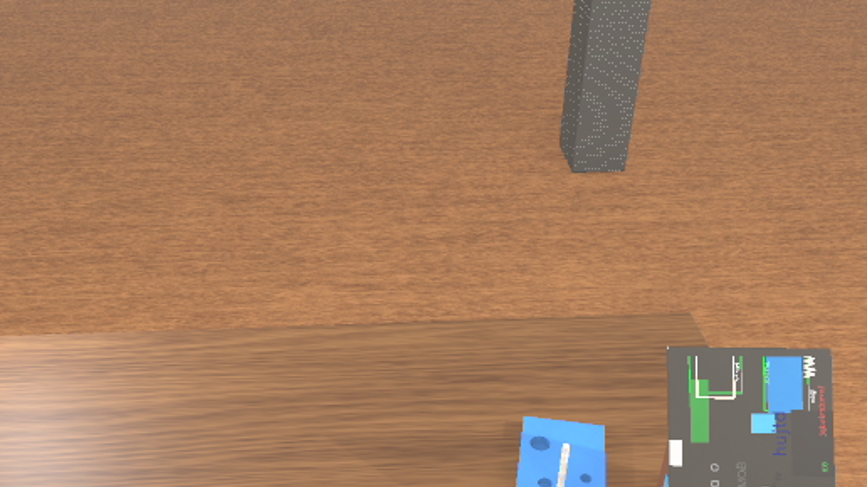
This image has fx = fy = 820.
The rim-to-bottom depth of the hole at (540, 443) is 0.9 cm.
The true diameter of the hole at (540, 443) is 1.7 cm.
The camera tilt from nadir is 59°.
